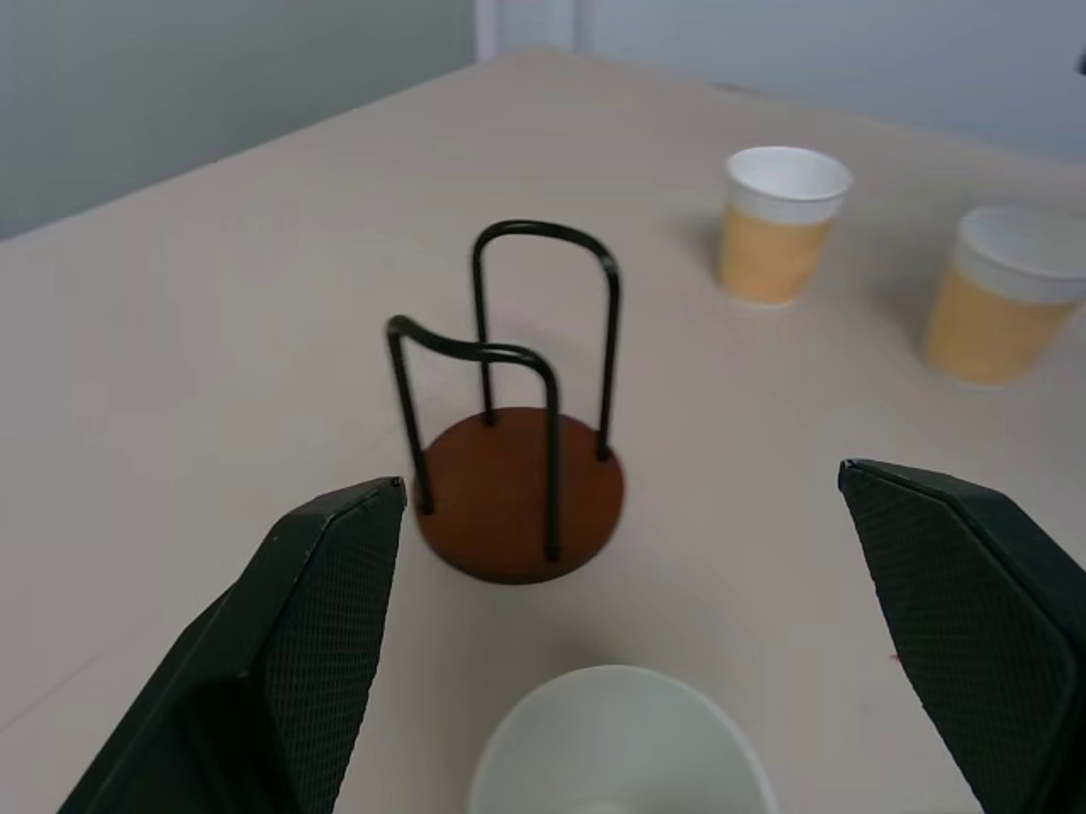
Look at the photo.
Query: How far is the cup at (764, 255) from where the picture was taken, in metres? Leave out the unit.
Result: 0.401
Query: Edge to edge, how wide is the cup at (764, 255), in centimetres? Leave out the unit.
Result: 6.1
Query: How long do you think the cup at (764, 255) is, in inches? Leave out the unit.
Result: 3.9
